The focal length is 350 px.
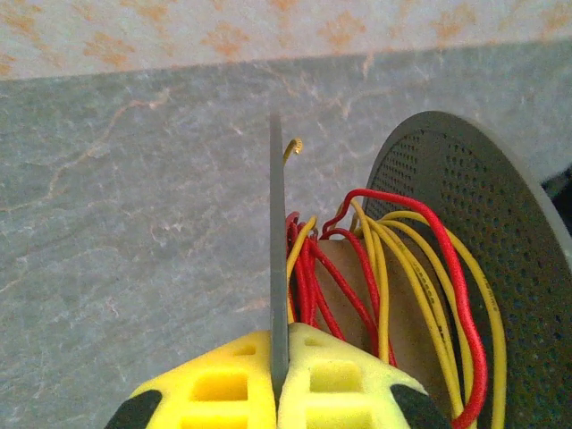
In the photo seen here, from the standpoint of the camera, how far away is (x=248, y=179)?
41.7 cm

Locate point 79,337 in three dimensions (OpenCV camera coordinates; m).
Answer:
(-0.214, 0.129, 0.367)

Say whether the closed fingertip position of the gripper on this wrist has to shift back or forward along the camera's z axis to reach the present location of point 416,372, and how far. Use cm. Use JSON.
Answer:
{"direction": "forward", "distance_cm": 2.3}

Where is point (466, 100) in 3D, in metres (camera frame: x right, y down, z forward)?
(0.237, -0.147, 0.448)

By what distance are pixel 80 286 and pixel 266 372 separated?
38.4 cm

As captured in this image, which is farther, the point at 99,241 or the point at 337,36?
the point at 337,36

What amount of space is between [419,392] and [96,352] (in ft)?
1.278

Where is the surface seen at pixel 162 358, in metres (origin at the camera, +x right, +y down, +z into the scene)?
(-0.124, 0.149, 0.362)

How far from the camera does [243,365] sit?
72mm

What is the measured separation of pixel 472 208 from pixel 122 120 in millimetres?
433

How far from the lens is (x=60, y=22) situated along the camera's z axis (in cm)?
38.3

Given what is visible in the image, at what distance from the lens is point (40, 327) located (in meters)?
0.370

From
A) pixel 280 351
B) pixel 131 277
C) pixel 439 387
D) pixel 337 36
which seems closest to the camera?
pixel 280 351

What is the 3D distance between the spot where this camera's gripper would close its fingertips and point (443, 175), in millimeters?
85

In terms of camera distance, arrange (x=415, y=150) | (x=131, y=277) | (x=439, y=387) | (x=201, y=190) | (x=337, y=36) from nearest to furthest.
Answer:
1. (x=439, y=387)
2. (x=415, y=150)
3. (x=131, y=277)
4. (x=201, y=190)
5. (x=337, y=36)

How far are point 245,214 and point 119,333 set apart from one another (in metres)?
0.184

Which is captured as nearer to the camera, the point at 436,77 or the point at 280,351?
the point at 280,351

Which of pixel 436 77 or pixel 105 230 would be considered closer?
pixel 105 230

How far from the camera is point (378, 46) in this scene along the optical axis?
1.520ft

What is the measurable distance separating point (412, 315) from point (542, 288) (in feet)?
0.160

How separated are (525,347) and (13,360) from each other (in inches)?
17.73

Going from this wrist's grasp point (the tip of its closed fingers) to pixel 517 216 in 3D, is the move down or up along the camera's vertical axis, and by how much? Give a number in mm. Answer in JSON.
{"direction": "up", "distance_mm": 34}

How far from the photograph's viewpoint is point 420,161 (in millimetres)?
148

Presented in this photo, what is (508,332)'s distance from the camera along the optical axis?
0.096 m

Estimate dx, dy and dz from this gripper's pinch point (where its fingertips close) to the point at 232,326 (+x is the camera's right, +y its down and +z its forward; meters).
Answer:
(-0.053, 0.083, 0.278)

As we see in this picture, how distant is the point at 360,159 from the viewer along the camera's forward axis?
425mm

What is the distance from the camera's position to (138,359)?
0.361m
